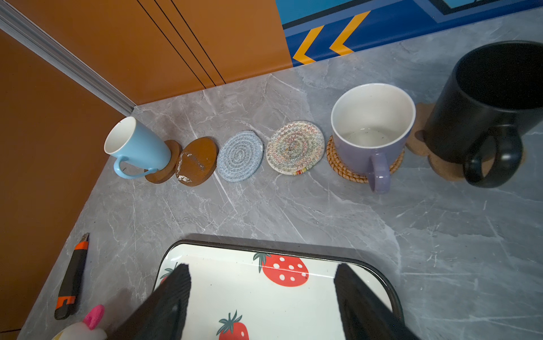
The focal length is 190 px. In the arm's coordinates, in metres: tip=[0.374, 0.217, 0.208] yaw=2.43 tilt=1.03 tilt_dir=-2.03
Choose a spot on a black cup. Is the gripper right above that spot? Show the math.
Black cup: pixel (484, 112)
Where the gripper would land: (320, 277)
Gap right in the picture ≈ 0.179 m
Gap up in the picture ≈ 0.120 m
Picture right, in the arm's axes = (cos(yaw), sin(yaw)) = (cos(2.43), sin(2.43)) = (-0.757, 0.653)
Picture up, in the arm's axes = (-sin(yaw), cos(yaw)) = (-0.653, -0.757)
Move = gap right * picture right + gap up * picture up = 0.179 * (-0.757, 0.653) + 0.120 * (-0.653, -0.757) = (-0.214, 0.026) m
New position = tip + move = (0.374, 0.217) + (-0.214, 0.026) = (0.160, 0.243) m
Length of the move = sqrt((-0.214)^2 + 0.026^2) = 0.216 m
Lined up (within 0.02 m)? 0.216 >= 0.02, so no
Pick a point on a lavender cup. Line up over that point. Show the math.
Lavender cup: pixel (371, 138)
Where the gripper would land: (320, 277)
Gap right in the picture ≈ 0.105 m
Gap up in the picture ≈ 0.174 m
Picture right, in the arm's axes = (cos(yaw), sin(yaw)) = (cos(2.43), sin(2.43)) = (-0.757, 0.653)
Picture up, in the arm's axes = (-sin(yaw), cos(yaw)) = (-0.653, -0.757)
Move = gap right * picture right + gap up * picture up = 0.105 * (-0.757, 0.653) + 0.174 * (-0.653, -0.757) = (-0.193, -0.063) m
New position = tip + move = (0.374, 0.217) + (-0.193, -0.063) = (0.181, 0.154) m
Length of the move = sqrt((-0.193)^2 + (-0.063)^2) = 0.203 m
Lined up before the move (within 0.02 m)? 0.203 >= 0.02, so no
